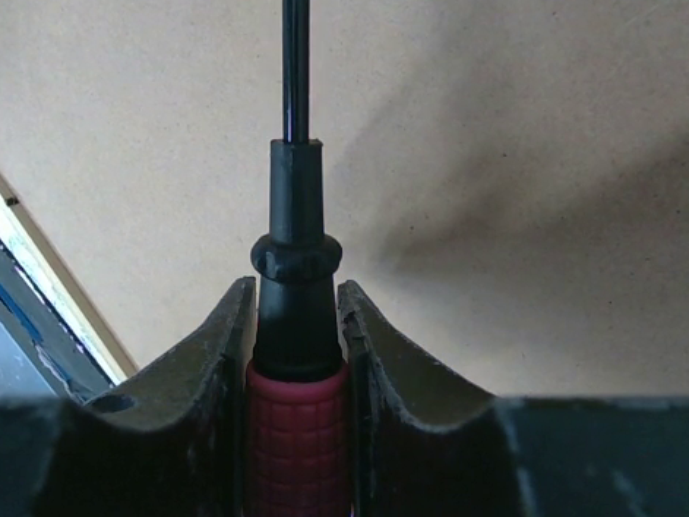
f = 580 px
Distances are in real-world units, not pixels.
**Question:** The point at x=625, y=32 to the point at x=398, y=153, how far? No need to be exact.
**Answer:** around 5 cm

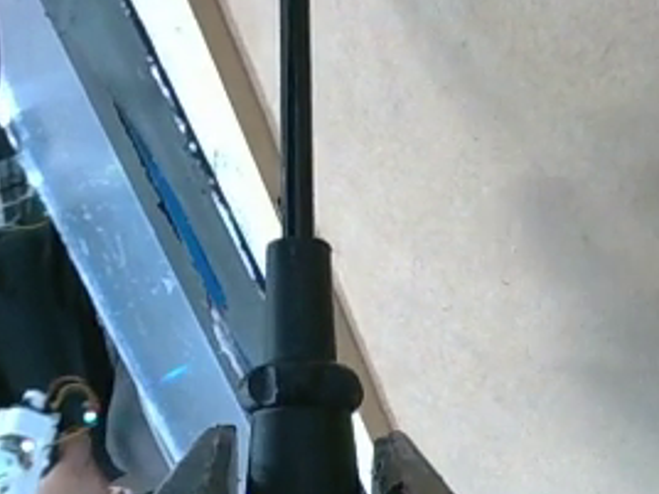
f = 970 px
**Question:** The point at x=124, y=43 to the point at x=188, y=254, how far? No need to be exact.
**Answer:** around 9 cm

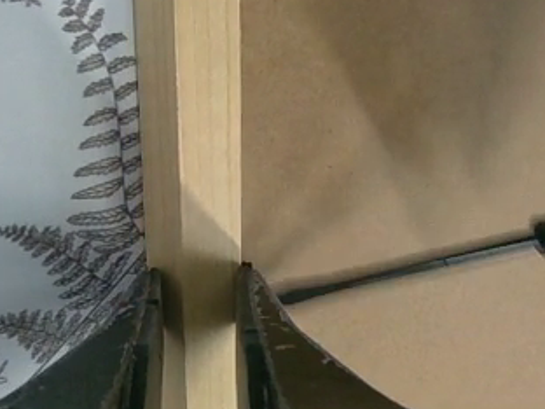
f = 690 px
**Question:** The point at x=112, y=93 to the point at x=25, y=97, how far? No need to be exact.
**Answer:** around 2 cm

